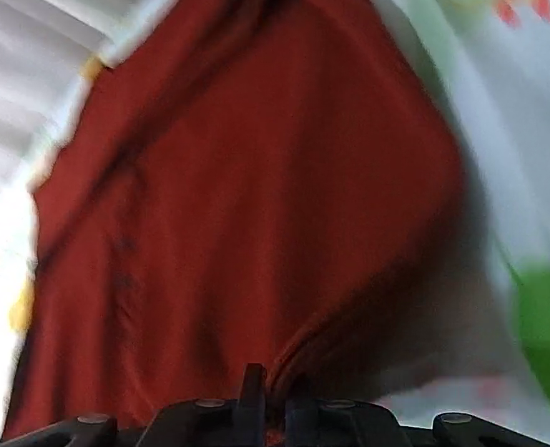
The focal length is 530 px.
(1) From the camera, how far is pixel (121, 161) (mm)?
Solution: 436 mm
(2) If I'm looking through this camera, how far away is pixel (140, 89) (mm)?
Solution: 470 mm
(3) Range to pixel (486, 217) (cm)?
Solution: 17.0 cm
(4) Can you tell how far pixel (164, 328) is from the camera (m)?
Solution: 0.292 m
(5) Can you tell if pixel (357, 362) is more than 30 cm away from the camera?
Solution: nope
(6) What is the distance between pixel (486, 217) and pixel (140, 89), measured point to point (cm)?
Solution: 37.6 cm
